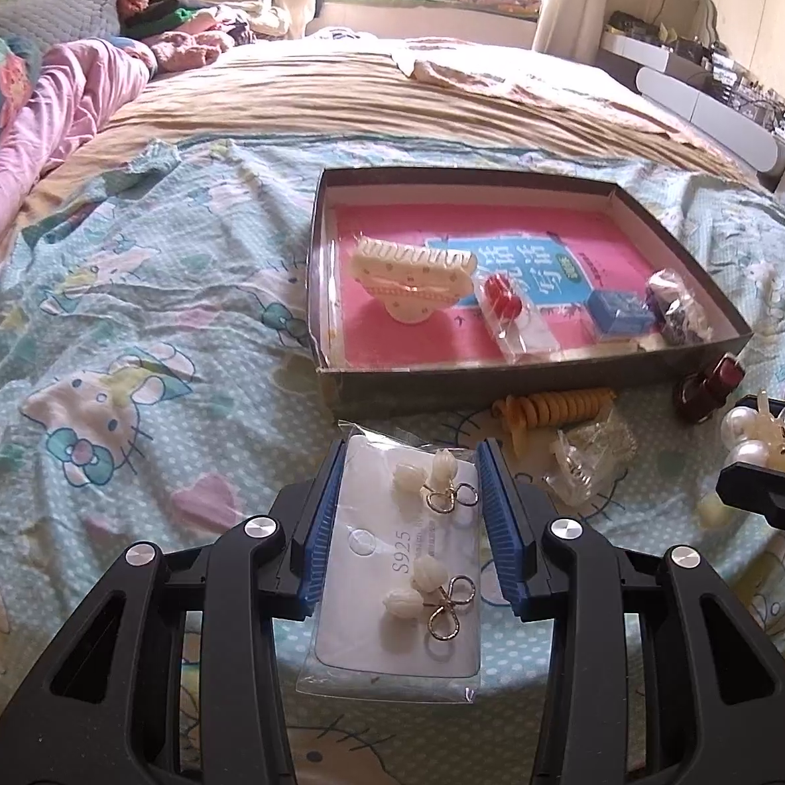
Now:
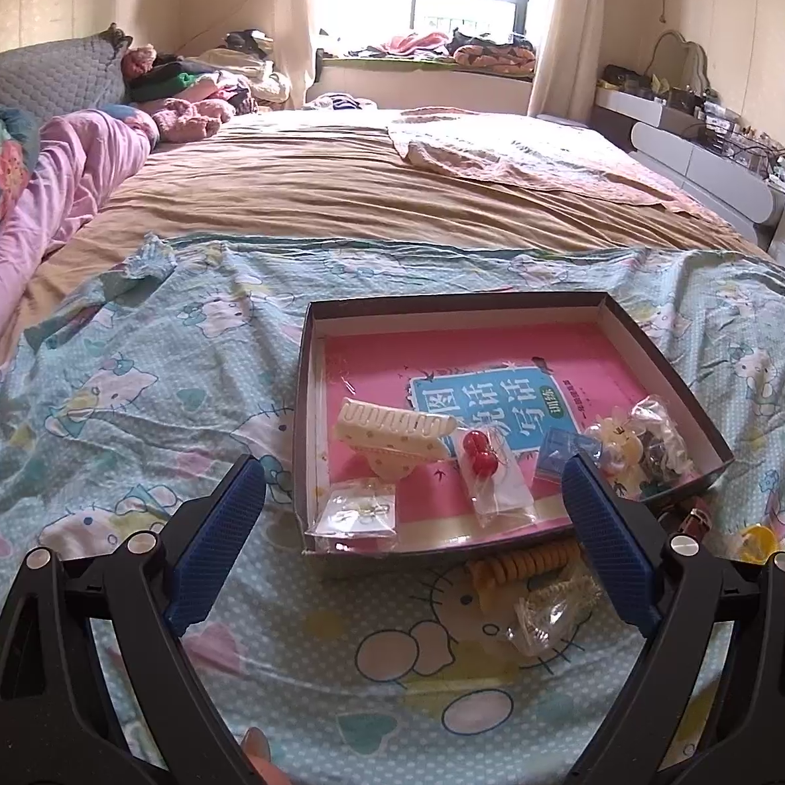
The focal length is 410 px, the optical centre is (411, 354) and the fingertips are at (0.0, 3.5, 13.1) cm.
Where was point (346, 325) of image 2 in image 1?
[359, 194]
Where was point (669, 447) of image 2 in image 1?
[689, 311]
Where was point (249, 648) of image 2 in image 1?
[248, 501]
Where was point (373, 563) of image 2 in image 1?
[393, 397]
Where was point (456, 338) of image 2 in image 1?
[470, 211]
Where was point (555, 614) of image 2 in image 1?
[597, 454]
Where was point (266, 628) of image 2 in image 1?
[268, 478]
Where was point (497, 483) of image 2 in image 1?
[521, 327]
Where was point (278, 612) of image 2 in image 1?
[284, 457]
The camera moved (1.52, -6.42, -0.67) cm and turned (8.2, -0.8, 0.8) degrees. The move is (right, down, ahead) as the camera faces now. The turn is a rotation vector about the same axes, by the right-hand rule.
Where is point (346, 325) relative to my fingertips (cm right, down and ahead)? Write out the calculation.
In image 1: (359, 194)
Lens distortion: too large to triangulate
Depth by eye ≈ 36.1 cm
Right of the camera = (x − centre x) × depth ÷ focal length = (346 − 411) × 36.1 ÷ 410 = -5.7 cm
Down from the camera = (y − centre y) × depth ÷ focal length = (325 − 354) × 36.1 ÷ 410 = -2.6 cm
Offset = (right, down, depth) − fingertips = (-5.7, -2.6, 36.1) − (0.0, 3.5, 13.1) = (-5.7, -6.1, 23.0) cm
Is that point where the fingertips would close? no
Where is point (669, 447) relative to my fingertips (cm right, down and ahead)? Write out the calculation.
In image 1: (689, 311)
Lens distortion: too large to triangulate
Depth by eye ≈ 24.5 cm
Right of the camera ≈ 18.5 cm
Down from the camera ≈ 6.7 cm
Offset = (right, down, depth) − fingertips = (18.5, 6.7, 24.5) − (0.0, 3.5, 13.1) = (18.5, 3.2, 11.4) cm
Is that point where the fingertips would close? no
